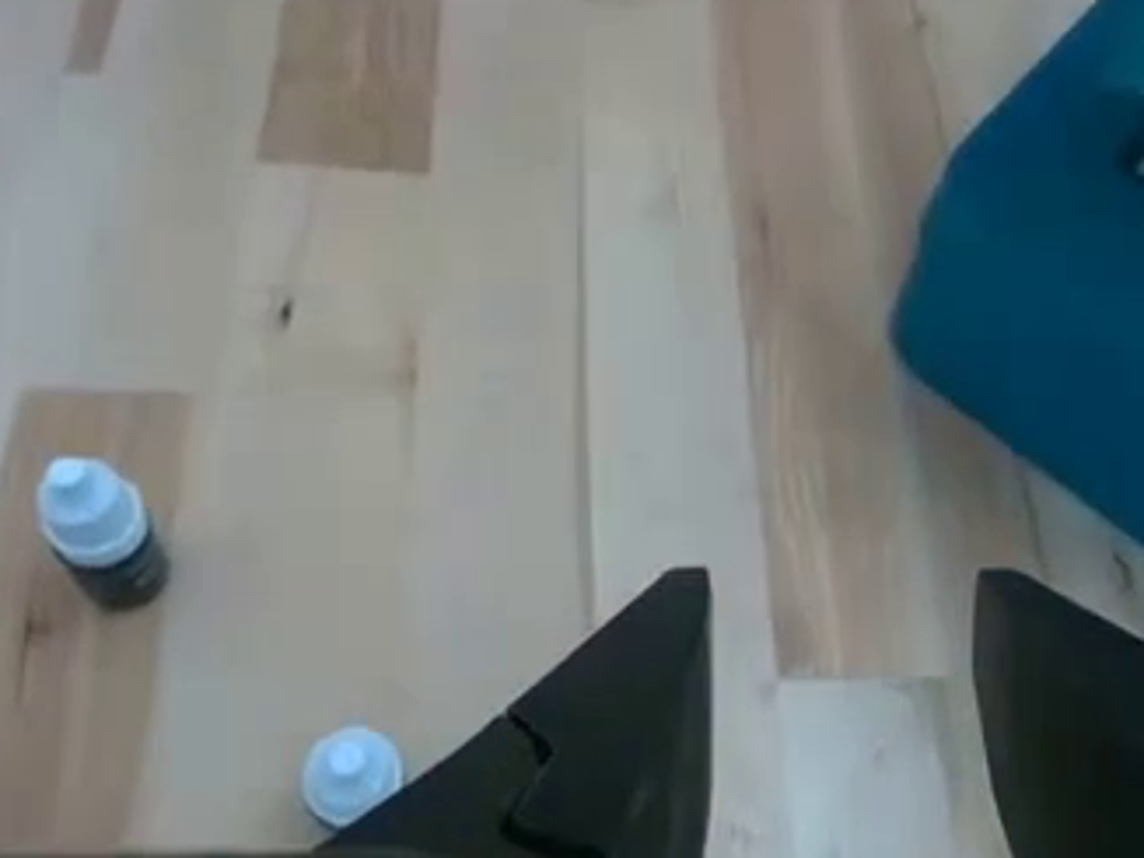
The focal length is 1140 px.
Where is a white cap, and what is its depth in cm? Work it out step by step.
Position in the image: (355, 765)
Edge pixels: (305, 804), (390, 743)
Apparent size = sqrt((390 - 305)**2 + (804 - 743)**2) = 105 px
Physical size ~ 1.9 cm
Depth = focal length * physical size / apparent size = 1140 * 1.9 / 105 = 20.6 cm
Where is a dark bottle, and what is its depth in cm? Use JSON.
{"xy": [96, 530], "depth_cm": 21.9}
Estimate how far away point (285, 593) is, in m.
0.257
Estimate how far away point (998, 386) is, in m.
0.305
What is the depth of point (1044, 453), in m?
0.312
